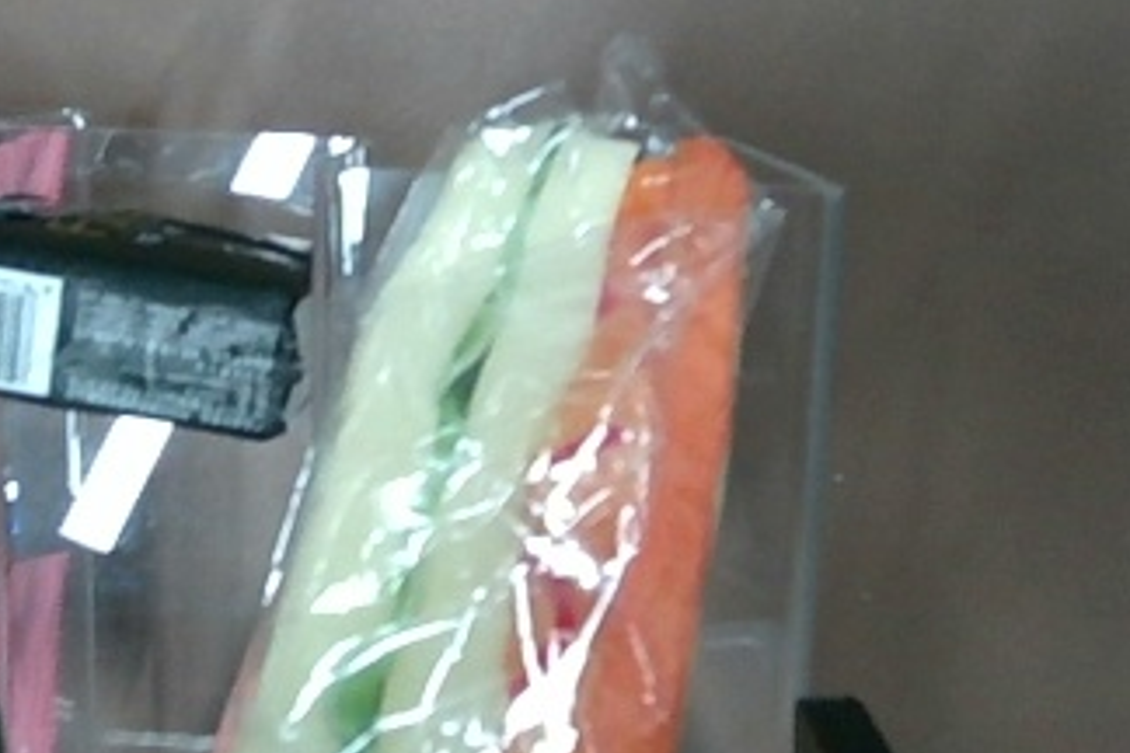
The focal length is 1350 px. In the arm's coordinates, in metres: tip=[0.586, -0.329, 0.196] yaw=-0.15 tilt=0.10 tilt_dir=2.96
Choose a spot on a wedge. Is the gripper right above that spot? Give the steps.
Wedge: pixel (486, 597)
Spot straight below the gripper: (412, 714)
Offset right in the image: about 0.010 m
Offset up in the image: about 0.016 m
Image right, in the arm's axes = (cos(yaw), sin(yaw)) = (cos(-0.15), sin(-0.15)) = (0.989, -0.149)
Image up, in the arm's axes = (-sin(yaw), cos(yaw)) = (0.149, 0.989)
Move = offset right * image right + offset up * image up = 0.010 * (0.989, -0.149) + 0.016 * (0.149, 0.989) = (0.012, 0.014) m
Goal = tip + move = (0.586, -0.329) + (0.012, 0.014) = (0.598, -0.315) m
Distance to move = sqrt(0.012^2 + 0.014^2) = 0.018 m
Lined up (within 0.02 m)? 0.018 < 0.02, so yes
